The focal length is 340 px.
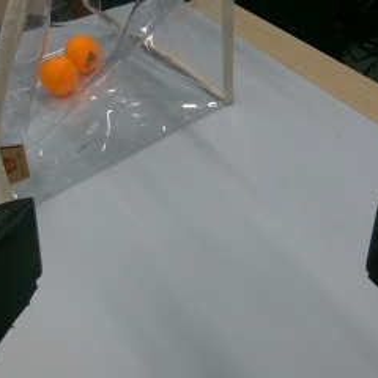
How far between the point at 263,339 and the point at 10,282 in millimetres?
193

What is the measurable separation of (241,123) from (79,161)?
0.166m

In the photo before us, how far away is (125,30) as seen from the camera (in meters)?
0.447

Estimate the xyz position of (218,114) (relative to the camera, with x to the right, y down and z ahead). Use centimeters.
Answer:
(3.0, -7.9, 36.1)

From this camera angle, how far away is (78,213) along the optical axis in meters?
0.278

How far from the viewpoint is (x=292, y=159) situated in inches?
12.78

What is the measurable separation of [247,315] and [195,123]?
19.6cm

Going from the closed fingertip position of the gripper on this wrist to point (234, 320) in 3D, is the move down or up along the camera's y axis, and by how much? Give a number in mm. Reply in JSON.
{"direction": "down", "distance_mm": 82}

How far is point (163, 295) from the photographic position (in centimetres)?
23.9

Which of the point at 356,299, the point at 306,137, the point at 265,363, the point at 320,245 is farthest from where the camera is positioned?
the point at 306,137

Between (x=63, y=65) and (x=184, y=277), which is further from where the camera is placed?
(x=63, y=65)

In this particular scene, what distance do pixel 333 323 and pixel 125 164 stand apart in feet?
0.681

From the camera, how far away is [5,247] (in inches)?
2.69

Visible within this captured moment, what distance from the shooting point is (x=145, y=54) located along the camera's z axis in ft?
1.402

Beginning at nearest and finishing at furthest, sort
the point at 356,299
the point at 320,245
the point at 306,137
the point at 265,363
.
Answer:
the point at 265,363, the point at 356,299, the point at 320,245, the point at 306,137

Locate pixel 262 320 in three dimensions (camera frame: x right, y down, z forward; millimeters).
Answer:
(49, 88, 232)

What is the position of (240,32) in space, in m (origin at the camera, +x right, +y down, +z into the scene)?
(0.076, -0.233, 0.511)

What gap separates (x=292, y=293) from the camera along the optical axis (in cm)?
24.4

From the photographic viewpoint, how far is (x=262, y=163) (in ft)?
1.054

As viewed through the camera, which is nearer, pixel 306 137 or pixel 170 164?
pixel 170 164

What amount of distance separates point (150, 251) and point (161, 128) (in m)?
0.138

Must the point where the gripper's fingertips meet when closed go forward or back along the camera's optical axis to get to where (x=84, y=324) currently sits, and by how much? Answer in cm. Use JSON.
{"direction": "forward", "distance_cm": 11.1}

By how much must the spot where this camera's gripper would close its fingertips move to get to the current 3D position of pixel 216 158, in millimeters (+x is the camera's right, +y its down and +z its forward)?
(22, -35, 210)

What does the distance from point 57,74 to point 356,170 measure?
1.021 ft

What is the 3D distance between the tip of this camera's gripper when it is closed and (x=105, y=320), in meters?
0.153

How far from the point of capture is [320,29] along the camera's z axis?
1.540m

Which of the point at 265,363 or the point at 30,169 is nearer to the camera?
the point at 265,363
